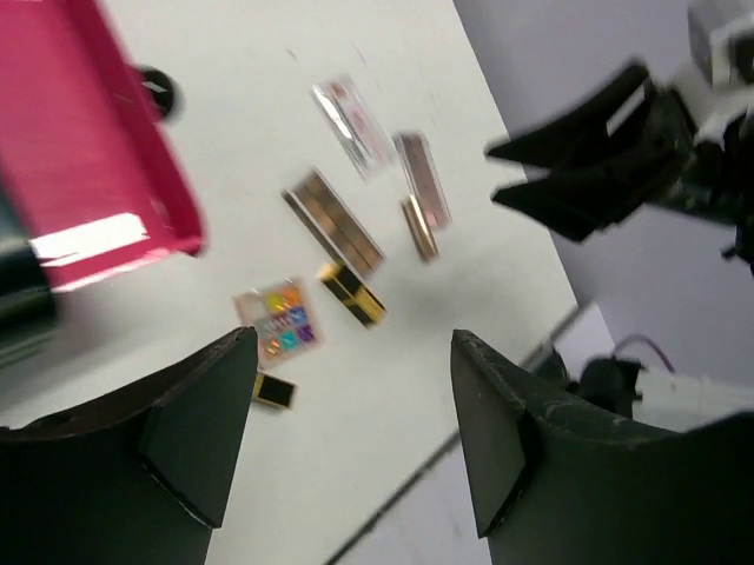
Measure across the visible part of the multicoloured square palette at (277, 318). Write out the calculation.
Physical span ~ 6.9 cm
Edges: (267, 288), (291, 357)
Span in the image = sqrt((291 - 267)**2 + (357 - 288)**2) = 73 px
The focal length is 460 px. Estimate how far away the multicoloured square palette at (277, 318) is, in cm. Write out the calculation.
Distance from the camera = focal length * physical span / span in the image = 460 * 6.9 / 73 = 43.5 cm
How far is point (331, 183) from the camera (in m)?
0.515
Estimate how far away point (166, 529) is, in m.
0.086
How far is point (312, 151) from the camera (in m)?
0.508
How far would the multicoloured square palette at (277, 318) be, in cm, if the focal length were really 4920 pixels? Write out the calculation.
Distance from the camera = focal length * physical span / span in the image = 4920 * 6.9 / 73 = 465.0 cm
